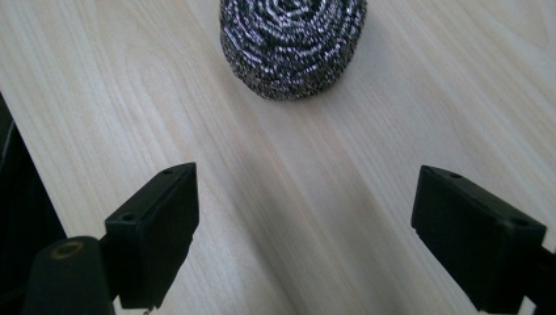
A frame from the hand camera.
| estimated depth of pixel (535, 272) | 6.1 cm. |
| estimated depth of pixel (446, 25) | 13.3 cm. |
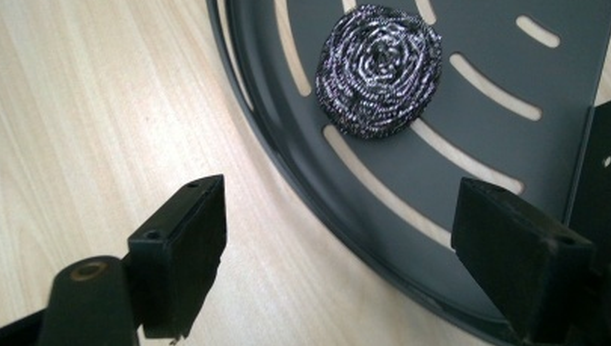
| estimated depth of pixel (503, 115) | 17.3 cm. |
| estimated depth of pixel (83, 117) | 20.6 cm. |
